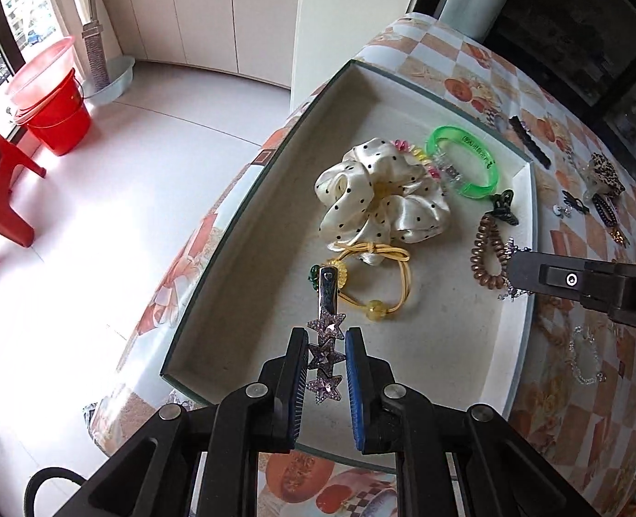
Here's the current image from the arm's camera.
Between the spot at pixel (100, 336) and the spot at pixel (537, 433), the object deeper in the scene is the spot at pixel (100, 336).
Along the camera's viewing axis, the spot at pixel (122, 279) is 71.7 centimetres out.
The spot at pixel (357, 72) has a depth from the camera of 22.6 centimetres.
